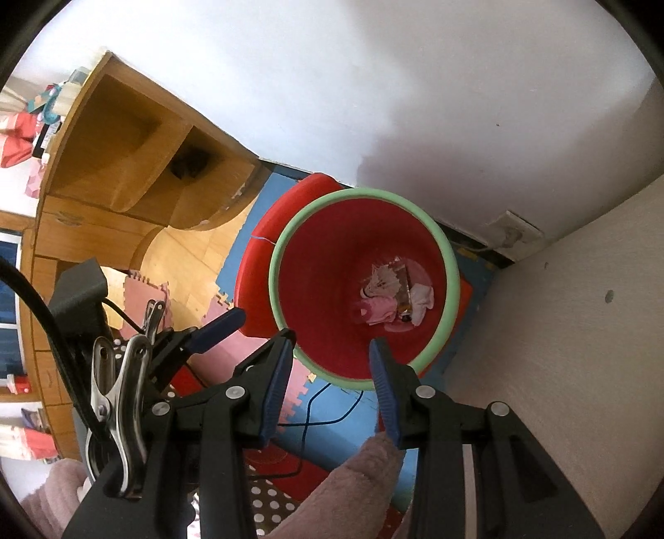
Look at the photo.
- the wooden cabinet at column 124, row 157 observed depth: 64.8 cm
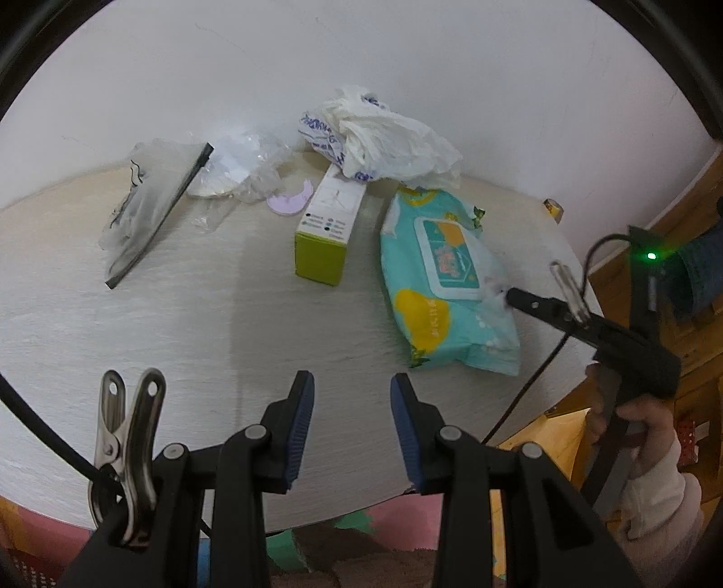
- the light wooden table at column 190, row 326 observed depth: 17.2 cm
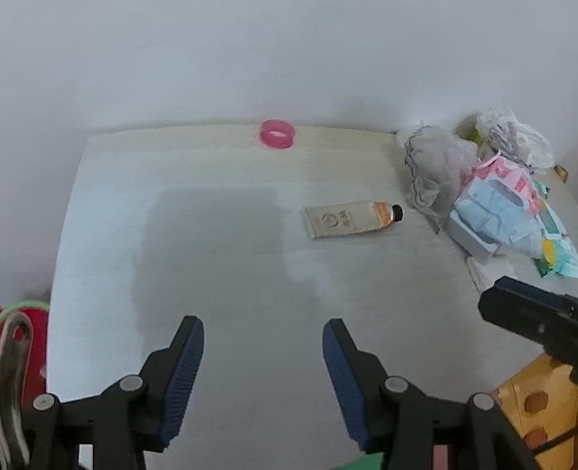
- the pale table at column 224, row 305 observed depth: 23.7 cm
